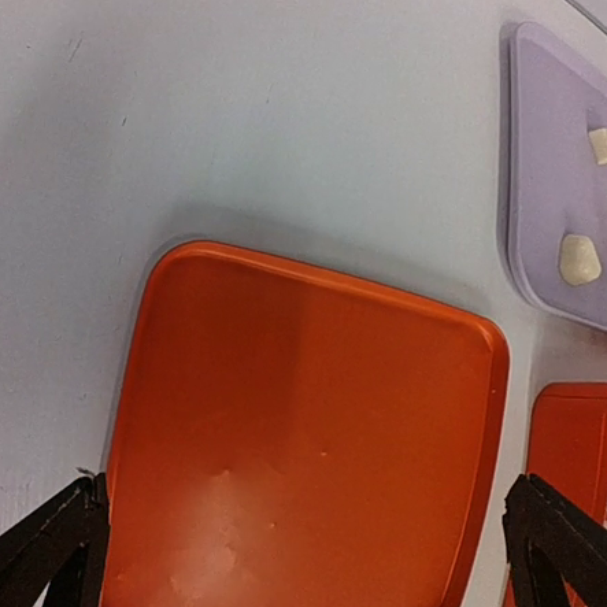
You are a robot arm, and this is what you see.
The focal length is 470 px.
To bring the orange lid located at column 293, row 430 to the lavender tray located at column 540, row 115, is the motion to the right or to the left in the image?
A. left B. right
B
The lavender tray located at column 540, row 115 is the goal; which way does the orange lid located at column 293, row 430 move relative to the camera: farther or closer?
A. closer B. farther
B
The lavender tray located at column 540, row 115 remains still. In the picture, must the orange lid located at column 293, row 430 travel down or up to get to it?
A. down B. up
B
